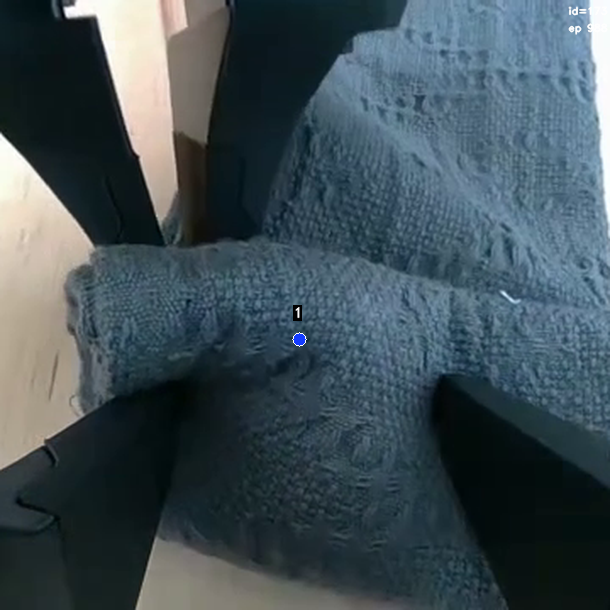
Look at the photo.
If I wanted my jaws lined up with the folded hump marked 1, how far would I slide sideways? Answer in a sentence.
The left/right displacement of the folded hump marked 1 relative to the tool tip is 0.4 cm left.
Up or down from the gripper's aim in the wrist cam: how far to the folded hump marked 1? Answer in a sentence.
Measured in the wrist cam image, the folded hump marked 1's vertical distance from the end effector's aim line is 1.8 cm up.
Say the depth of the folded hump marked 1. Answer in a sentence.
Measured from the camera, the folded hump marked 1 is 9.2 cm away.
